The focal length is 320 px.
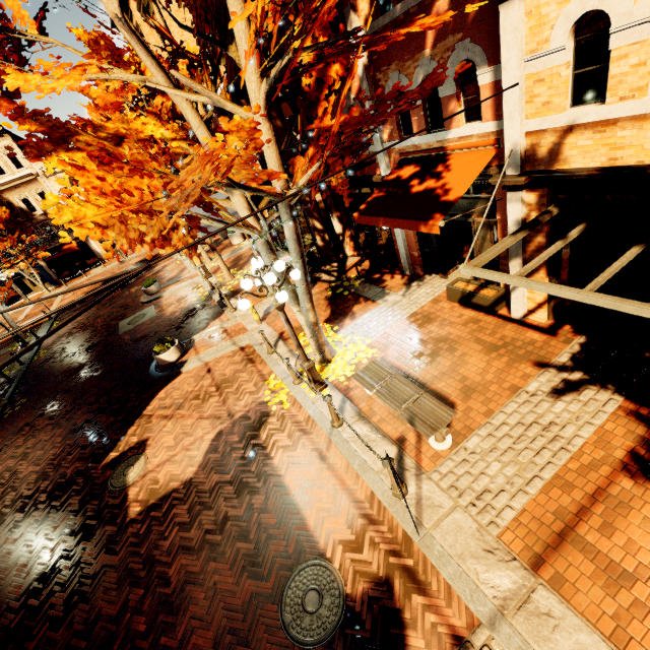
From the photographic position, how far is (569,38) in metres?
4.64

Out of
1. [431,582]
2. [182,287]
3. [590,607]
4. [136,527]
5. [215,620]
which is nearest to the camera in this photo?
[590,607]

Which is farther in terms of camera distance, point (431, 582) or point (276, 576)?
point (276, 576)

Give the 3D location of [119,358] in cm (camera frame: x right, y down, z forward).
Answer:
(-913, 147, 1443)

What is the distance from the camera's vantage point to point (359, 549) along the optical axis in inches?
203

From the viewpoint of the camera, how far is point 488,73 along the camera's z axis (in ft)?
20.0

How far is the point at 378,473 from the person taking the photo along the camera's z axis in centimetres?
590

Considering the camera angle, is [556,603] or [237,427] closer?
[556,603]

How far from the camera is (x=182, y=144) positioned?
7344 mm

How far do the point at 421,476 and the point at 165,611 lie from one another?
4817 mm

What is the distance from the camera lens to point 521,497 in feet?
15.9

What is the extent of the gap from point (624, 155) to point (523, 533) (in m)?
5.65

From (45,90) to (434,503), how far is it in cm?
847

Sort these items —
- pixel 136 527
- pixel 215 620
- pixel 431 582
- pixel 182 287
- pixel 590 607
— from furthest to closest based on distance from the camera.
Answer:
pixel 182 287
pixel 136 527
pixel 215 620
pixel 431 582
pixel 590 607

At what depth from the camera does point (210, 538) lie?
20.1 ft

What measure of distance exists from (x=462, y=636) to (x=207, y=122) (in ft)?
30.3

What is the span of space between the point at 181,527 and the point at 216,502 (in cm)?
79

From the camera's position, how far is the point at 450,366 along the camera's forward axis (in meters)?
7.41

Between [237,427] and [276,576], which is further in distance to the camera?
[237,427]

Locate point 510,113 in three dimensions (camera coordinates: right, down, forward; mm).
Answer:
(3197, -3652, 5605)

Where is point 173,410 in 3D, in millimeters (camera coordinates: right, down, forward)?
(-4603, 2601, 9852)

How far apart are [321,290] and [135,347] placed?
9.00m

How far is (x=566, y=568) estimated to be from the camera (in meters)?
4.10
